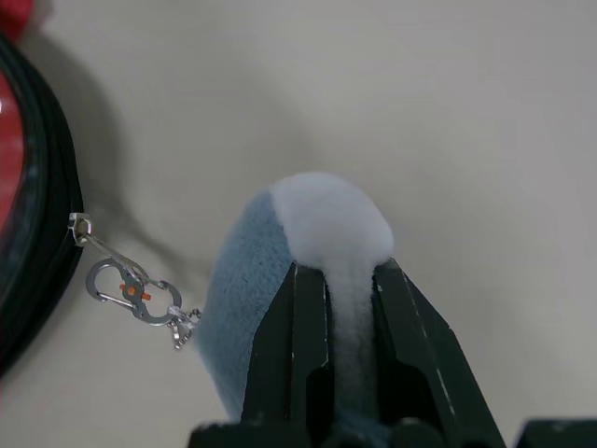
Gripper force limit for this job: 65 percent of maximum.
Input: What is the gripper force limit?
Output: The gripper force limit is 65 percent of maximum.
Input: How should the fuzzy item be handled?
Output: Grip it gently, since it looks soft, and keep the metal clip and chain next to it from snagging.
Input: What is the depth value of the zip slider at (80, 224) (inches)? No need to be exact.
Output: 5
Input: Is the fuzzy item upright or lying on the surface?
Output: I can't tell for sure, because the gripper hides part of the fuzzy item.
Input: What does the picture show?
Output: A dark two-fingered gripper is over a fuzzy blue and white item on a pale surface, beside a red and black zipped item with a metal clip attached.
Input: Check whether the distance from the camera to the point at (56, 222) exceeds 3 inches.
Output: yes
